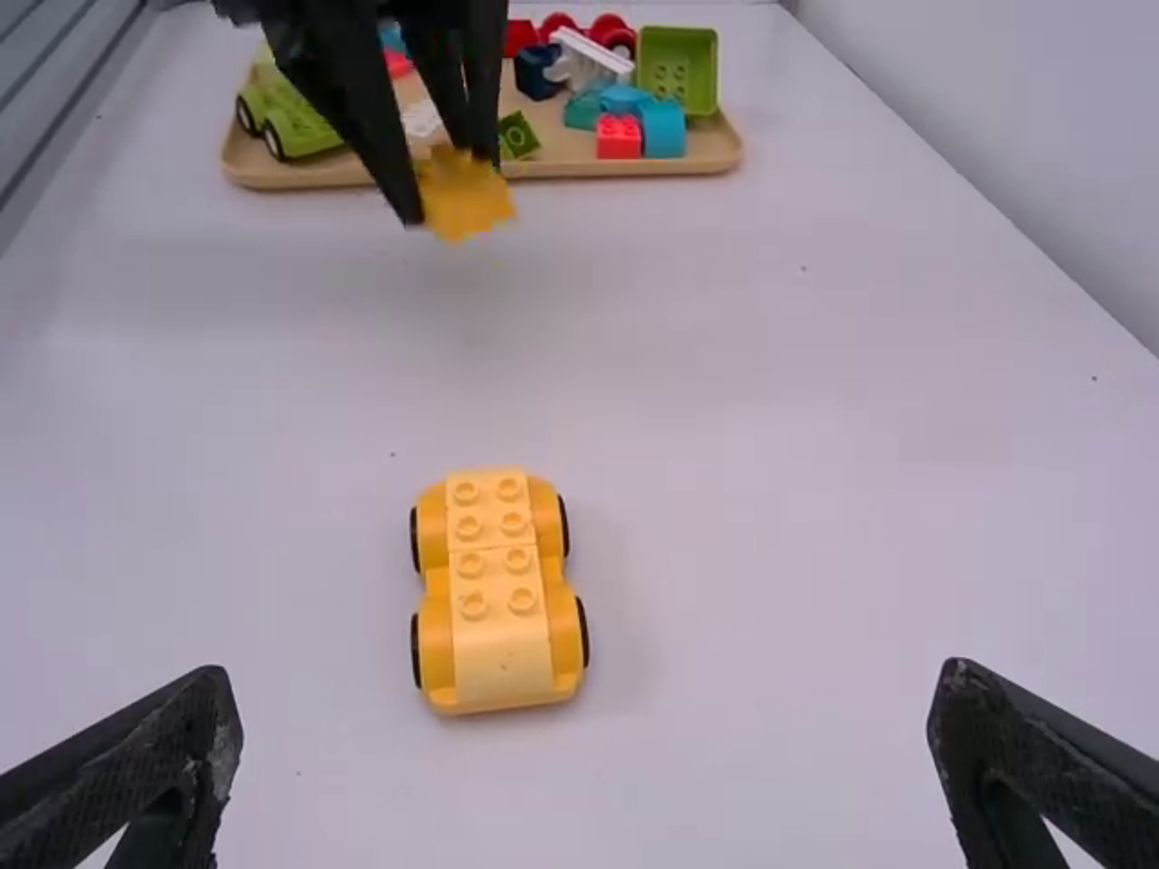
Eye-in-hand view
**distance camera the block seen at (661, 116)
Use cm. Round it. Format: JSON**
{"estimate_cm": 52}

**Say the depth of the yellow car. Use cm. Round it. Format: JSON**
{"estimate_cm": 23}

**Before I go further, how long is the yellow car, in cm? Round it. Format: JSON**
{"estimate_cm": 9}

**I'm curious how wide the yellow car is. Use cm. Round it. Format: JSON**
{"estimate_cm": 5}

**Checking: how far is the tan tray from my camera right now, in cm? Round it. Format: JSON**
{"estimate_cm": 53}

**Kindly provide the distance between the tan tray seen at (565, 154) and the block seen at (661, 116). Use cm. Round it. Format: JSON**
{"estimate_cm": 8}

